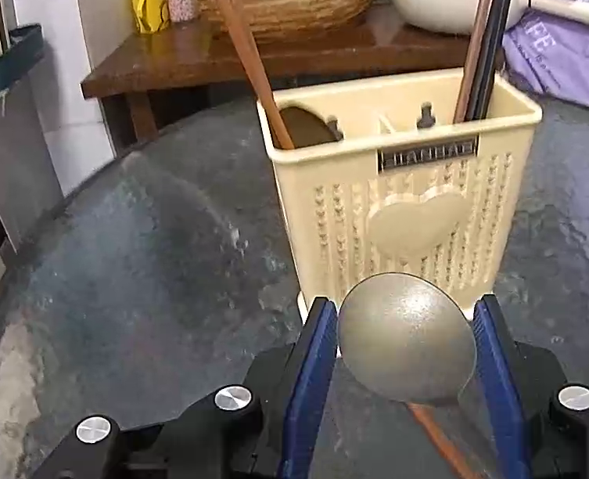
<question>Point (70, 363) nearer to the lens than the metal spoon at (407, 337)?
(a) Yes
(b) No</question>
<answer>(b)</answer>
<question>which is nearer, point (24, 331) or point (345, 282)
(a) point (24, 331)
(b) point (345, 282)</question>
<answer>(b)</answer>
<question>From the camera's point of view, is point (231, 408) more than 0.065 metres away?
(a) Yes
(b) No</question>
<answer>(a)</answer>
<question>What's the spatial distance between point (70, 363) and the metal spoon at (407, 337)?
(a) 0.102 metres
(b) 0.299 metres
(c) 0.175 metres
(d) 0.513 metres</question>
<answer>(b)</answer>
